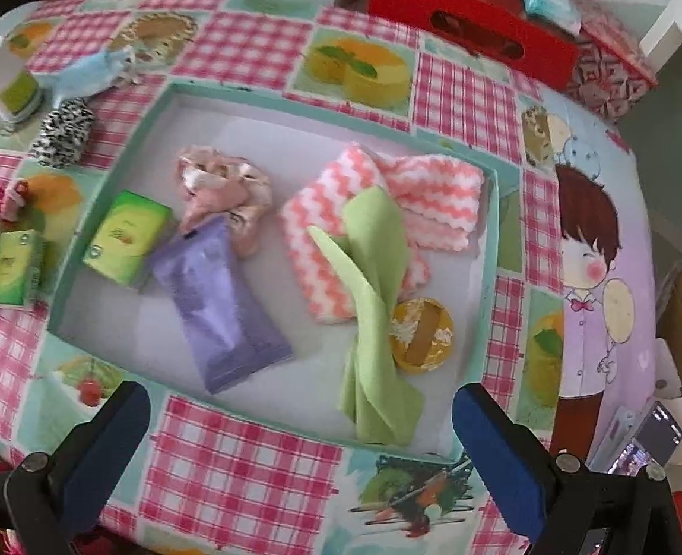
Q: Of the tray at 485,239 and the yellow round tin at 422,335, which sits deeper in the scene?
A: the tray
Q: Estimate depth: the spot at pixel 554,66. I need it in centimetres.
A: 42.2 centimetres
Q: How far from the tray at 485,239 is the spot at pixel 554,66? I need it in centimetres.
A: 39.4 centimetres
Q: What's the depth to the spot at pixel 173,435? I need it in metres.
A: 0.208 metres
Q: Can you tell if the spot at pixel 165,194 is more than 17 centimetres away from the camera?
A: yes
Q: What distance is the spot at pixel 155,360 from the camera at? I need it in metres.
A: 0.220 metres
